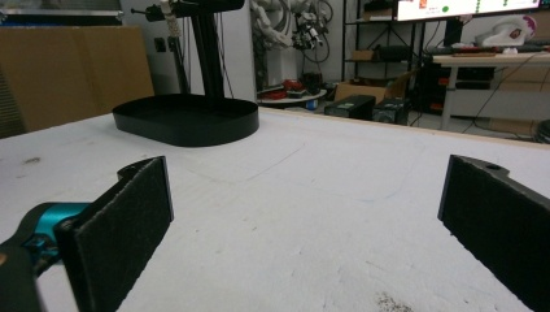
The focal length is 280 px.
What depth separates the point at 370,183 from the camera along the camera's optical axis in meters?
0.266

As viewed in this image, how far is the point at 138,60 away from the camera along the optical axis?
74.60 inches

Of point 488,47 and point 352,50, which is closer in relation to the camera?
point 488,47

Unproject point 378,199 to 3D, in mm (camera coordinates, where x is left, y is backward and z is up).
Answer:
(-89, -241, -38)

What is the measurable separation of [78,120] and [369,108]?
1815 millimetres

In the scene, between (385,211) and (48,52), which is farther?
(48,52)

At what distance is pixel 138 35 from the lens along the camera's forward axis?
1.859 meters

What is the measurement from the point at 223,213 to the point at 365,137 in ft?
0.740

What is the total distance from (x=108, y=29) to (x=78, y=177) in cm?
179.4

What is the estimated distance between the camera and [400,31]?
289.2 centimetres

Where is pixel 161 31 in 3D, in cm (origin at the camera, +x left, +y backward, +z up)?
(85.4, -211.8, 93.3)

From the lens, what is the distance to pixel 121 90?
72.73 inches

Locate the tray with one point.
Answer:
(188, 120)

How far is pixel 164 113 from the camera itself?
1.835ft

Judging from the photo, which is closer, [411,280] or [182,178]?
[411,280]

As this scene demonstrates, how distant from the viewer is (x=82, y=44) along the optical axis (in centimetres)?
162.8

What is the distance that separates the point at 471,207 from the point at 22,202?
14.43 inches

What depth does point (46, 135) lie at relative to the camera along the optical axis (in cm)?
48.5
